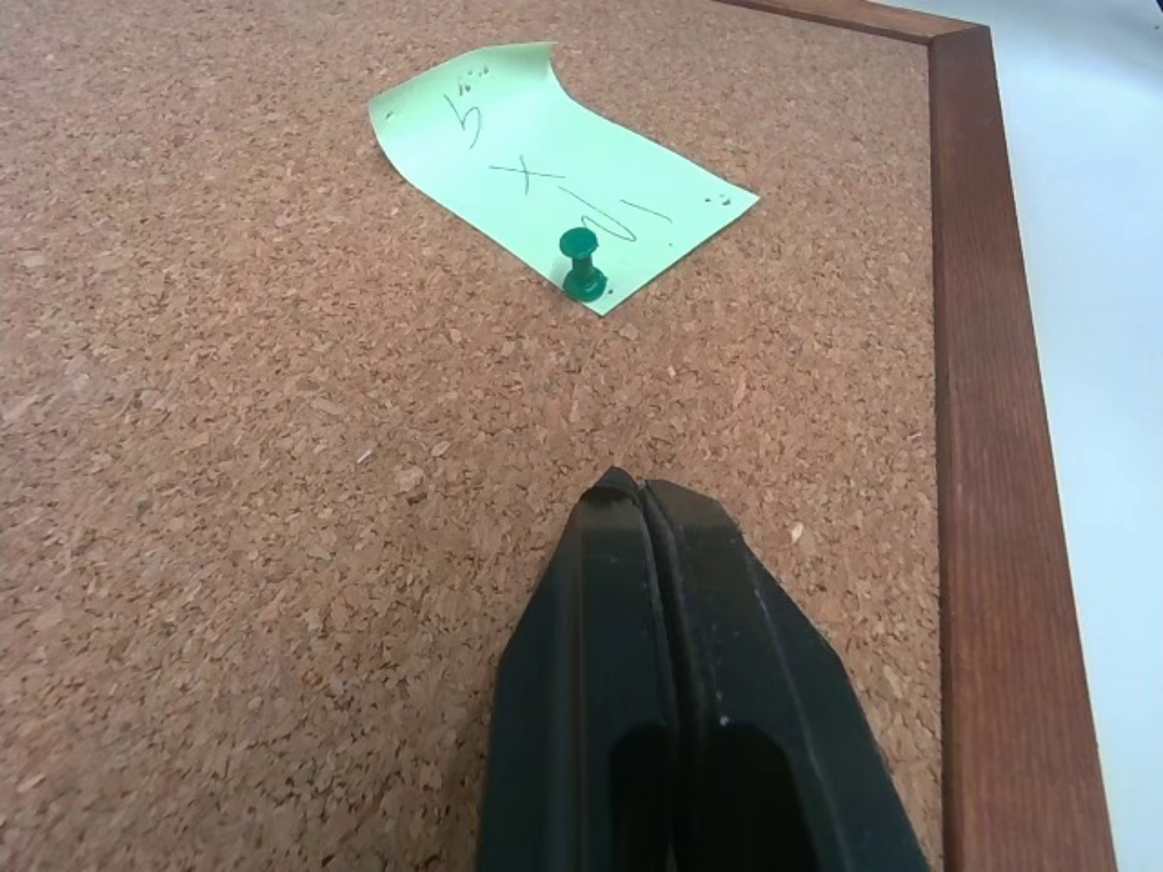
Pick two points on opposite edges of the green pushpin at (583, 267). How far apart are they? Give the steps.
Actual size ~ 1.3 cm
Opposite edges: (581, 227), (585, 302)
Apparent size = sqrt((585 - 581)**2 + (302 - 227)**2) = 75 px
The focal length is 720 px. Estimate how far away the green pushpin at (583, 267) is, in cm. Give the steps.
Depth = focal length * actual size / apparent size = 720 * 1.3 / 75 = 12.5 cm
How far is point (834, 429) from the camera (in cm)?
11.9
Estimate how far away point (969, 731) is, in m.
0.089
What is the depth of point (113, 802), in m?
0.079
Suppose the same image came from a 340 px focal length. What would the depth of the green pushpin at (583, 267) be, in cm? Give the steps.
Depth = focal length * actual size / apparent size = 340 * 1.3 / 75 = 5.9 cm
